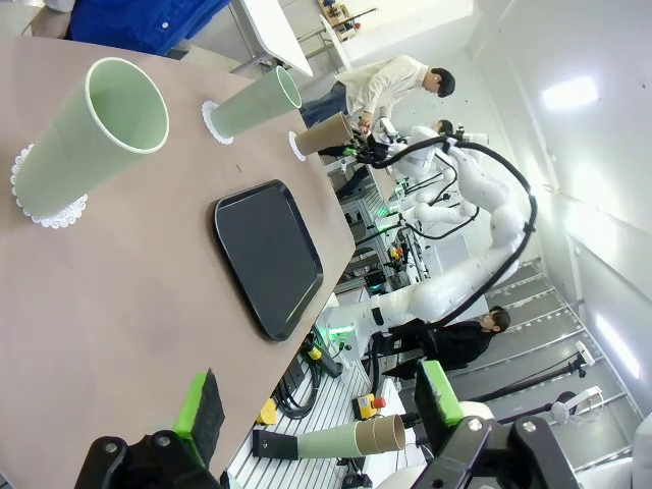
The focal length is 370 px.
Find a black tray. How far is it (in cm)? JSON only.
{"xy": [259, 226], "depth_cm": 68.0}
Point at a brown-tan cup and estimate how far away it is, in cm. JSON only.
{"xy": [333, 131], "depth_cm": 100.6}
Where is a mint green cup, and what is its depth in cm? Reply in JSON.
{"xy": [270, 97], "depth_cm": 59.4}
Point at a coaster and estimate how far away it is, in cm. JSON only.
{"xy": [62, 219], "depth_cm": 30.6}
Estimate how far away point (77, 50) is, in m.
0.362
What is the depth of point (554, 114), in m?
3.160
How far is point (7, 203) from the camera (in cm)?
24.8
